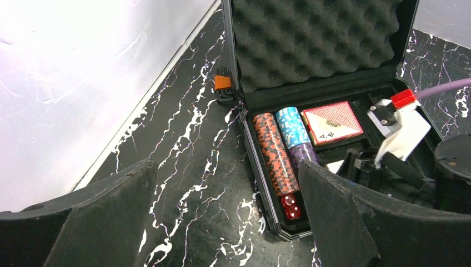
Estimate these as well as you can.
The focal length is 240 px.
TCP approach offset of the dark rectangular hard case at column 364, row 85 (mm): 267
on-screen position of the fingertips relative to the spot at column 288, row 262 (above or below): above
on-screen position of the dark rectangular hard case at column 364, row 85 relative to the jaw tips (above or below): above
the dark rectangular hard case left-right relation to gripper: right
